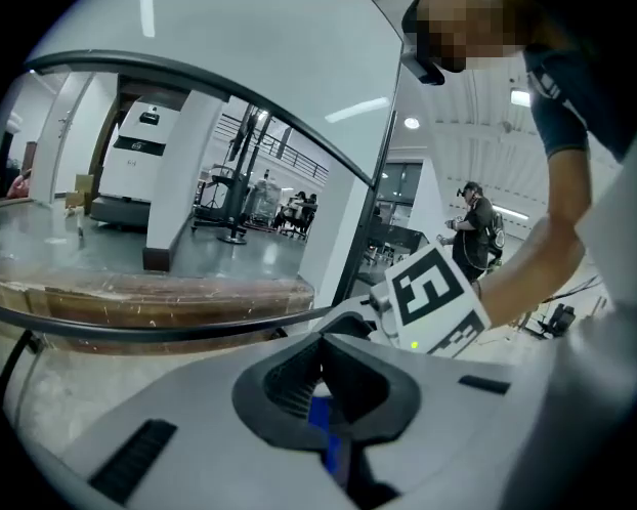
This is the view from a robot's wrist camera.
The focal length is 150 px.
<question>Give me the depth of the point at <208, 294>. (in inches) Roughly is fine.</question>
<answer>About 20 in from the camera.</answer>
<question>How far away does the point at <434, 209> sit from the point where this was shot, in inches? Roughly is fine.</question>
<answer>About 145 in.</answer>
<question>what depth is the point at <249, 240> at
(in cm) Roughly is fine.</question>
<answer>The camera is 171 cm from the point at <249, 240>.</answer>
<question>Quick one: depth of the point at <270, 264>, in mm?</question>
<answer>Approximately 1079 mm.</answer>
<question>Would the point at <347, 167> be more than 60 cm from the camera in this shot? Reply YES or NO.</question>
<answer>NO</answer>
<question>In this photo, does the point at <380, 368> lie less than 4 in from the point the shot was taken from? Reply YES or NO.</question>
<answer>YES</answer>
